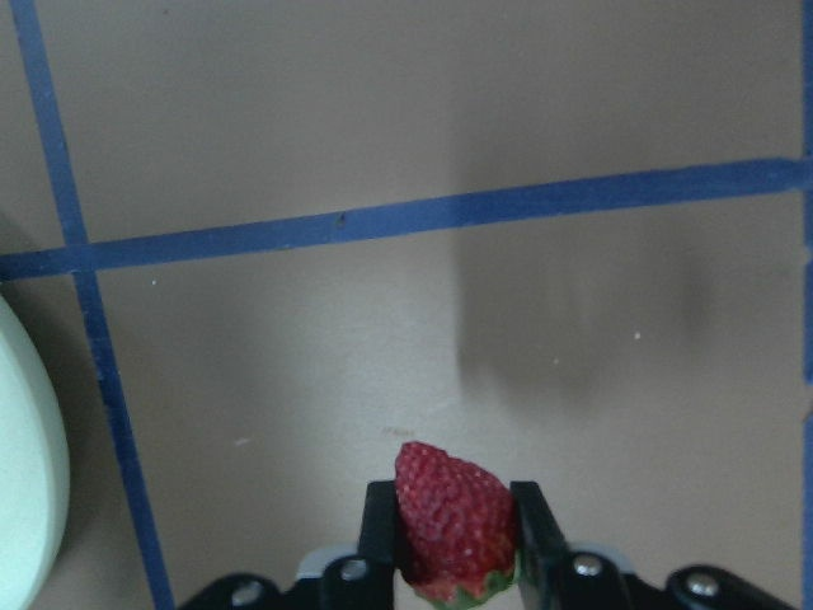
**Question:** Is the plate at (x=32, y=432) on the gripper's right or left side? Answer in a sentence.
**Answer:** Horizontally, the plate at (x=32, y=432) is offset from the gripper to the left.

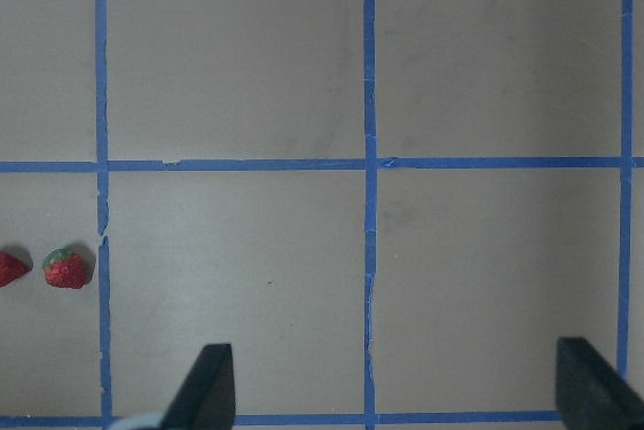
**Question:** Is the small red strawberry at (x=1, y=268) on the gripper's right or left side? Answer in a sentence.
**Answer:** Horizontally, the small red strawberry at (x=1, y=268) is offset from the gripper to the left.

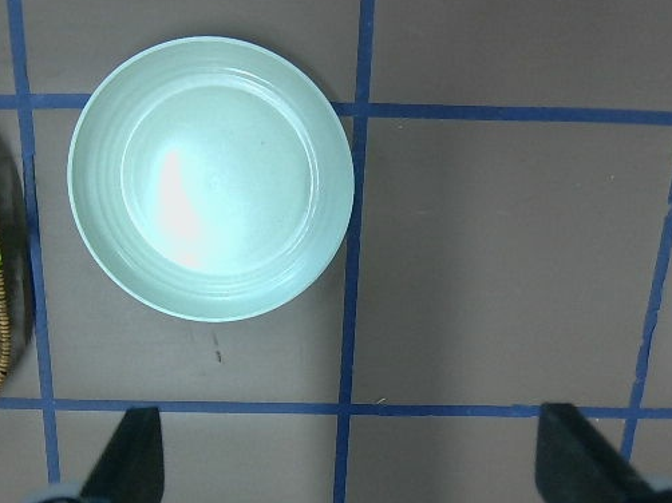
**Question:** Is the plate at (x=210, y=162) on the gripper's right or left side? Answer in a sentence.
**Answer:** Horizontally, the plate at (x=210, y=162) is offset from the gripper to the left.

